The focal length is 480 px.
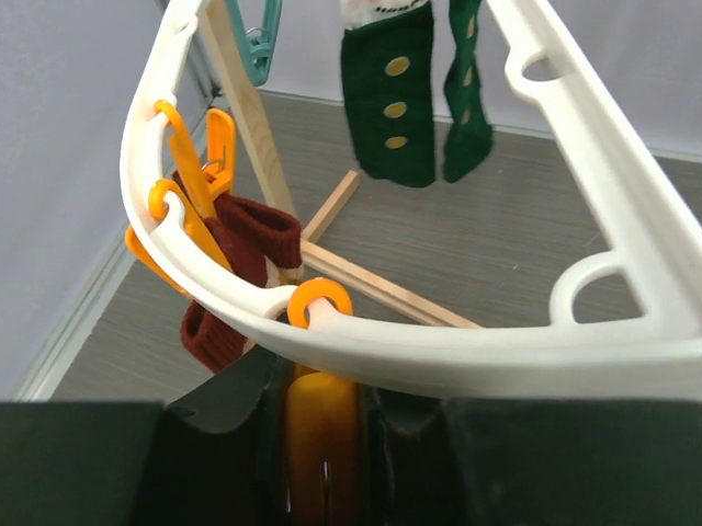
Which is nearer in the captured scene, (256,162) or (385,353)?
(385,353)

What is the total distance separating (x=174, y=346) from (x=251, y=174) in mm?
268

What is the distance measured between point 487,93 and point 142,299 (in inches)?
21.01

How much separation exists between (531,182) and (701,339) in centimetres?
58.4

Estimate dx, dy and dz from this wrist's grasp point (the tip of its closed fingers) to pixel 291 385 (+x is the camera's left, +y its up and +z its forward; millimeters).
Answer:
(3, -4, -55)

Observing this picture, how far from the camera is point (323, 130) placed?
0.704 meters

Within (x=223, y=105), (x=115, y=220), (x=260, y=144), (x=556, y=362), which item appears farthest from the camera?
(x=223, y=105)

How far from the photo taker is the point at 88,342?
56.3 cm

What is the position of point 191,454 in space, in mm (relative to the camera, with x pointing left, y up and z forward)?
(15, -18, 44)

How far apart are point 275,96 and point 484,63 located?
320 mm

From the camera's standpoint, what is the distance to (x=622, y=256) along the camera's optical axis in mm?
94

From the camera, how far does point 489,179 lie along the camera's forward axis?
631 mm

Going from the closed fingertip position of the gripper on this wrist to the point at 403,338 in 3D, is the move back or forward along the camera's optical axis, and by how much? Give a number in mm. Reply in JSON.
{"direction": "back", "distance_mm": 62}

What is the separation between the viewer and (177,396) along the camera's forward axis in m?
0.518

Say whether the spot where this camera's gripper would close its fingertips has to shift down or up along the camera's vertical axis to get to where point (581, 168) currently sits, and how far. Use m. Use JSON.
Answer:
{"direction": "up", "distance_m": 0.041}

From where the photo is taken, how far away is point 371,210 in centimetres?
62.3

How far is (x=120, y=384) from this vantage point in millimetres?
532

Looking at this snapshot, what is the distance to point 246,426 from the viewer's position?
0.223 feet

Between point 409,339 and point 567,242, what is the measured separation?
0.545 metres

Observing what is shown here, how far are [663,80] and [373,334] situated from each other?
63.4 centimetres

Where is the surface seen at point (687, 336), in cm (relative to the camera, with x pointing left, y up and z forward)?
(-5.7, -1.3, 8.2)

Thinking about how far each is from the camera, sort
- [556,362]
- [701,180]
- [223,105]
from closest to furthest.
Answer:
[556,362] < [701,180] < [223,105]

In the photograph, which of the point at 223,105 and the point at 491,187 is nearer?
the point at 491,187

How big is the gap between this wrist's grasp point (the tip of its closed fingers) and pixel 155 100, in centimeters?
9.7

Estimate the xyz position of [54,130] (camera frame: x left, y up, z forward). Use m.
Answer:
(0.358, 0.160, 0.555)

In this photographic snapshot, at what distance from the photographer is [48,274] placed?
0.595 metres

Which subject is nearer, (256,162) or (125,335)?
(256,162)
